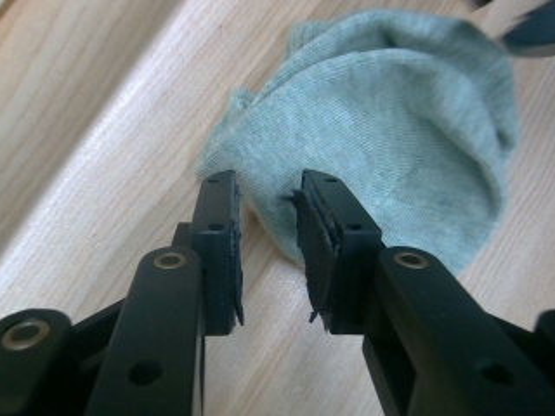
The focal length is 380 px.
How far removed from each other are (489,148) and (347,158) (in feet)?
0.113

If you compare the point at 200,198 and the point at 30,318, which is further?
the point at 200,198

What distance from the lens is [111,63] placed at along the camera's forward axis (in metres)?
0.118

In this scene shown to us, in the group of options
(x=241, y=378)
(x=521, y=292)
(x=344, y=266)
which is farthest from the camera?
(x=521, y=292)

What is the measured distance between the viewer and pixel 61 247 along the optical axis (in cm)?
11.0

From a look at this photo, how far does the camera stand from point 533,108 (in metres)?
0.152

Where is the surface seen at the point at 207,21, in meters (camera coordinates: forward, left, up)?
(0.126, 0.024, 0.064)

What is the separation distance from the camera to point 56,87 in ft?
0.371

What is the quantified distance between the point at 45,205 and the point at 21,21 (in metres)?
0.060

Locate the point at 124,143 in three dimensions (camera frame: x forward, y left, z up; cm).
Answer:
(11.7, 4.9, 2.1)

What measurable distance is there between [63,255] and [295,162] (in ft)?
0.249

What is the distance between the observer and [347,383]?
0.127 m

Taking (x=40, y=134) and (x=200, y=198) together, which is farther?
(x=40, y=134)

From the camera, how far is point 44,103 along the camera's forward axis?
11.2 centimetres

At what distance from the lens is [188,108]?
122 mm

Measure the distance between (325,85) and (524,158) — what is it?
0.318 ft

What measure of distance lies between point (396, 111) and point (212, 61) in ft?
0.206

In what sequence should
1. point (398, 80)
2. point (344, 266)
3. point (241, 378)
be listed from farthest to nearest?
point (241, 378) → point (398, 80) → point (344, 266)

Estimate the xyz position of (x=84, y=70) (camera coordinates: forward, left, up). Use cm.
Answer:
(11.6, 6.2, 4.4)

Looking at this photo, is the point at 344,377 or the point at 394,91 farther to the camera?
the point at 344,377

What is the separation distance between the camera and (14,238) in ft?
0.351

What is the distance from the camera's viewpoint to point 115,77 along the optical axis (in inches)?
4.63

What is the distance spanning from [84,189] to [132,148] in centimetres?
2.0
